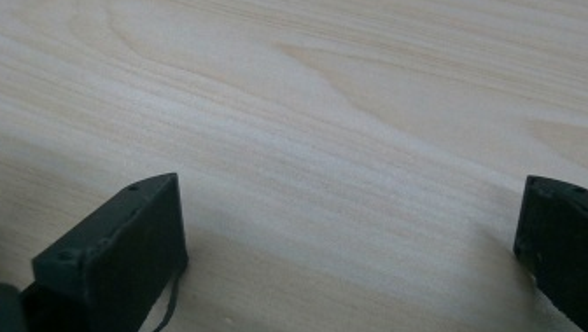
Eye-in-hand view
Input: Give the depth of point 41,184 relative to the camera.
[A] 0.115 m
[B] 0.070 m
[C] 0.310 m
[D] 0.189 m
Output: A
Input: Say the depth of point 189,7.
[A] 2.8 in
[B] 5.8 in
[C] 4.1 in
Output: B
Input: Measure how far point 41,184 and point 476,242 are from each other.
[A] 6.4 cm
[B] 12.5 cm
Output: B
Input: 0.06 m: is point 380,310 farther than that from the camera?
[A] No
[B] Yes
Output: B
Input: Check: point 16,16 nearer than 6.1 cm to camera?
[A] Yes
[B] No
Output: B
